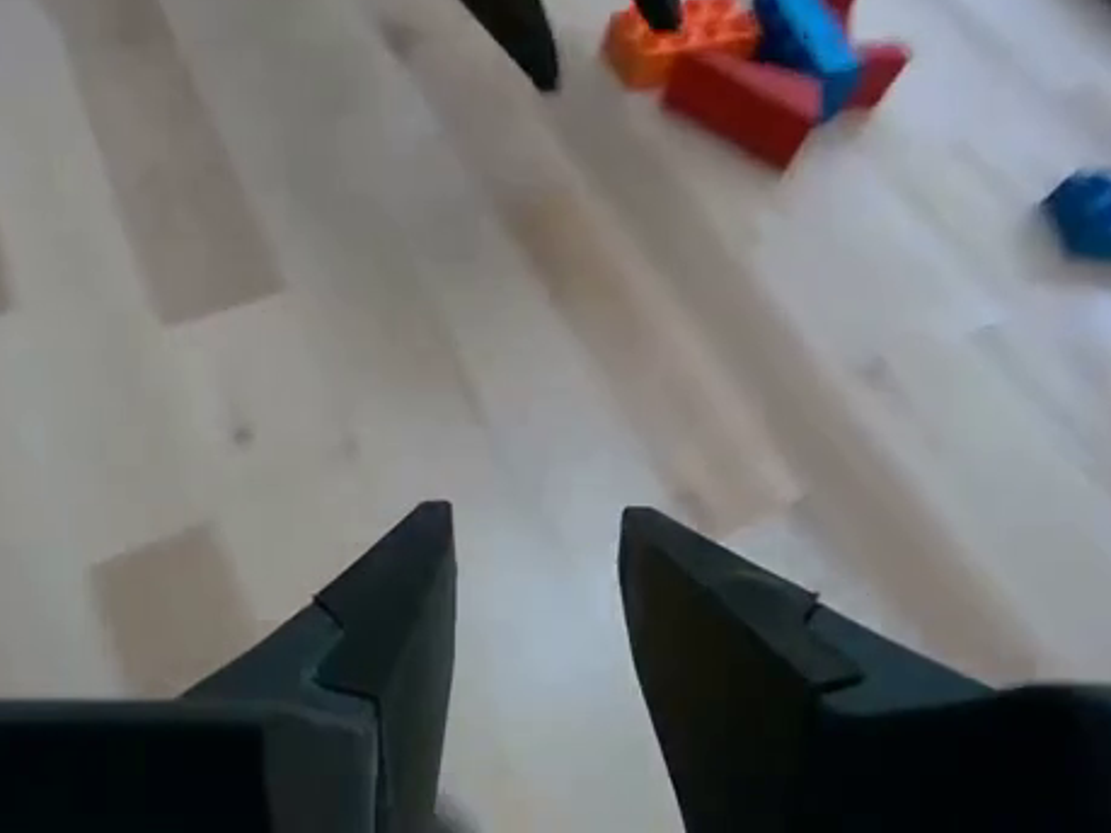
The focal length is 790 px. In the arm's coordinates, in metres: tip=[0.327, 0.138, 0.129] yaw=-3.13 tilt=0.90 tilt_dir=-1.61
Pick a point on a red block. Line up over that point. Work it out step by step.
Red block: at (882, 56)
Spot straight below the gripper: (475, 703)
Error right in the image: about 0.179 m
Error up in the image: about 0.267 m
Image right, in the arm's axes = (cos(yaw), sin(yaw)) = (cos(-3.13), sin(-3.13)) = (-1.000, -0.012)
Image up, in the arm's axes = (-sin(yaw), cos(yaw)) = (0.012, -1.000)
Move = error right * image right + error up * image up = 0.179 * (-1.000, -0.012) + 0.267 * (0.012, -1.000) = (-0.176, -0.269) m
Target = tip + move = (0.327, 0.138) + (-0.176, -0.269) = (0.151, -0.131) m
Distance to move = sqrt((-0.176)^2 + (-0.269)^2) = 0.321 m
Lined up before the move (within 0.02 m)? 0.321 >= 0.02, so no
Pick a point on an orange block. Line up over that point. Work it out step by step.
Orange block: at (722, 30)
Spot straight below the gripper: (475, 703)
Error right in the image: about 0.109 m
Error up in the image: about 0.280 m
Image right, in the arm's axes = (cos(yaw), sin(yaw)) = (cos(-3.13), sin(-3.13)) = (-1.000, -0.012)
Image up, in the arm's axes = (-sin(yaw), cos(yaw)) = (0.012, -1.000)
Move = error right * image right + error up * image up = 0.109 * (-1.000, -0.012) + 0.280 * (0.012, -1.000) = (-0.106, -0.281) m
Target = tip + move = (0.327, 0.138) + (-0.106, -0.281) = (0.221, -0.143) m
Distance to move = sqrt((-0.106)^2 + (-0.281)^2) = 0.300 m
Lined up before the move (within 0.02 m)? 0.300 >= 0.02, so no
